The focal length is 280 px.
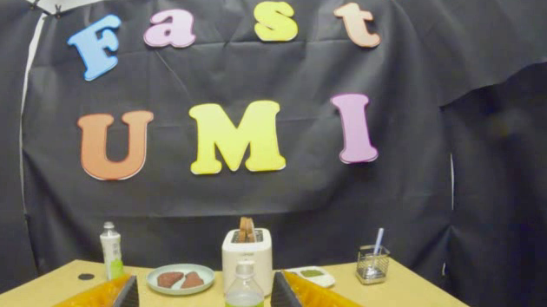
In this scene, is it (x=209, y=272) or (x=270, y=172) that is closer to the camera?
(x=209, y=272)

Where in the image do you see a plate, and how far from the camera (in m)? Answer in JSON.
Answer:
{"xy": [181, 280], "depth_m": 0.659}

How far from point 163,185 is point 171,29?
0.733m

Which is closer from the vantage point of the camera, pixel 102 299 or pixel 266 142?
pixel 102 299

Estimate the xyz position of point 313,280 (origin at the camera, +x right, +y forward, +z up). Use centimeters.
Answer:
(12.4, 66.4, -37.7)

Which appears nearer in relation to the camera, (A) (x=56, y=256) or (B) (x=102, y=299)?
(B) (x=102, y=299)

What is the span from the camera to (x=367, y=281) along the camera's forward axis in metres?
0.637

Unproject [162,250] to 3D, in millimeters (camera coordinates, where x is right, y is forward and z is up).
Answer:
(-365, 847, -381)

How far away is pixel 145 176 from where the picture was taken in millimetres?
892

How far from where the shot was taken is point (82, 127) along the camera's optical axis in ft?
2.877

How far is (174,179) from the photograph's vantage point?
2.986ft

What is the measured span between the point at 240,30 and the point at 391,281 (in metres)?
1.131

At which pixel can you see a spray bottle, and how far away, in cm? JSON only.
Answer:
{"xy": [112, 251], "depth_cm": 61.4}

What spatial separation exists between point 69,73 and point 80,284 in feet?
3.153

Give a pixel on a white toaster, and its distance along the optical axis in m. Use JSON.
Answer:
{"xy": [247, 254], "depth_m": 0.601}

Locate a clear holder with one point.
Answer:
(372, 264)

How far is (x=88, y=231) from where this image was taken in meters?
0.801

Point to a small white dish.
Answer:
(313, 275)

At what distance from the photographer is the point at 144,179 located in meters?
0.890

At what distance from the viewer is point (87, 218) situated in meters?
0.807

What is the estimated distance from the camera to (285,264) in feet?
3.001

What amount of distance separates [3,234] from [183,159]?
2.510 feet
